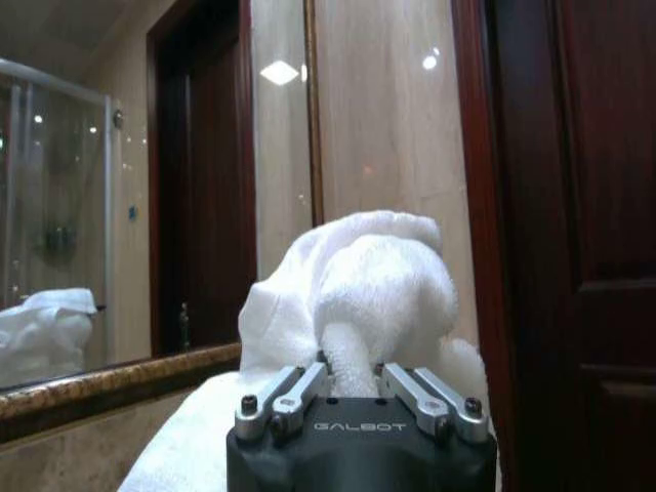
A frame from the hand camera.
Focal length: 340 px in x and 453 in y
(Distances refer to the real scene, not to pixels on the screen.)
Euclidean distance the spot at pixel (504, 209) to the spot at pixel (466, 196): 11 centimetres
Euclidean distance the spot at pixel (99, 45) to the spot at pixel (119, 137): 59 centimetres
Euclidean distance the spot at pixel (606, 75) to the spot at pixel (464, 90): 29 centimetres
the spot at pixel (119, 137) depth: 183 centimetres
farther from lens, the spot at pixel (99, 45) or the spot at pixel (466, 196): the spot at pixel (99, 45)
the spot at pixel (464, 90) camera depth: 78 centimetres
